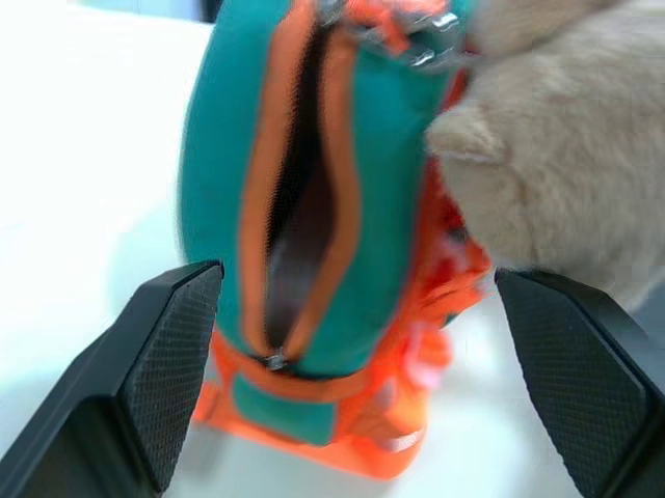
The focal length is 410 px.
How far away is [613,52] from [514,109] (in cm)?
2.3

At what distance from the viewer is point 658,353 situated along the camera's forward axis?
63 millimetres

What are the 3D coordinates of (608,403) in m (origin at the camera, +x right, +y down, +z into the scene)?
(0.044, 0.024, 0.064)

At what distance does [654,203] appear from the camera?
8.4 cm

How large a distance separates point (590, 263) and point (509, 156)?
0.098ft

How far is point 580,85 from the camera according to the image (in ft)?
0.277

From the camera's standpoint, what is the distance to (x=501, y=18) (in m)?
0.096

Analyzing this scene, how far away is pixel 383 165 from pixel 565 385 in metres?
0.063

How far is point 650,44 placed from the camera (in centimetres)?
8.2

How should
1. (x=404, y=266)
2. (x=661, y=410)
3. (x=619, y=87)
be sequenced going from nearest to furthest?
(x=661, y=410)
(x=619, y=87)
(x=404, y=266)

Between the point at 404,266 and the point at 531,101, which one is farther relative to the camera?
the point at 404,266

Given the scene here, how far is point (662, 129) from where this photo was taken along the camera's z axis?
3.19 inches

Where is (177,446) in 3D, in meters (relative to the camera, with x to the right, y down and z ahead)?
(-0.028, 0.036, 0.074)

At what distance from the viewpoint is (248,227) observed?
0.389 feet

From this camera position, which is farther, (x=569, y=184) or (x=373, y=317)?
(x=373, y=317)

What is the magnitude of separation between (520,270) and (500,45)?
54mm

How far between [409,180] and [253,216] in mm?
45

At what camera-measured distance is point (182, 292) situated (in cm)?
7.9

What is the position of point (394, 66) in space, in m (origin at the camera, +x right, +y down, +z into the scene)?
(0.015, -0.044, 0.098)

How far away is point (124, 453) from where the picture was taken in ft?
0.200

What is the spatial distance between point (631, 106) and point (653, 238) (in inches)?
1.13

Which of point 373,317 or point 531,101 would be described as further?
point 373,317

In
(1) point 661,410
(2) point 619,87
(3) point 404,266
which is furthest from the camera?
(3) point 404,266
